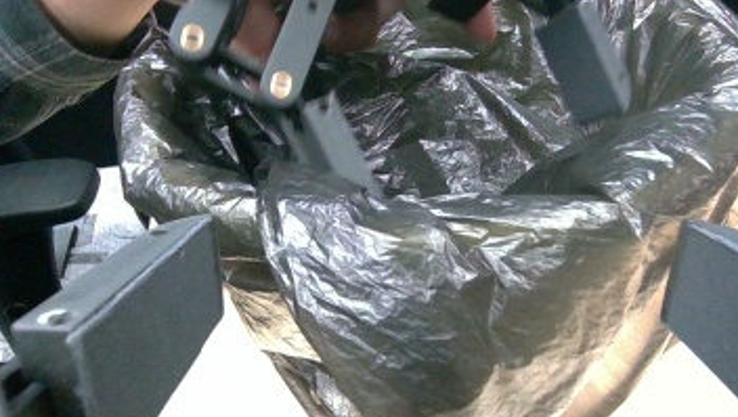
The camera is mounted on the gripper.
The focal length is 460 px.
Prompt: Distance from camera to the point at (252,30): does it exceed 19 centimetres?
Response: nope

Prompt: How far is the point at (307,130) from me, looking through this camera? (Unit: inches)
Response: approx. 5.0 inches

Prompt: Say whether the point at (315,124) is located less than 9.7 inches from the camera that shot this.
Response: yep

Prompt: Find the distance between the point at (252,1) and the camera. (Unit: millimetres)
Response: approx. 133 millimetres

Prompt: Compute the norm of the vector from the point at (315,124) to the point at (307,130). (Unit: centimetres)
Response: approx. 0.4 centimetres

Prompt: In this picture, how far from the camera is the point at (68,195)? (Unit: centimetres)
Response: approx. 42.6 centimetres

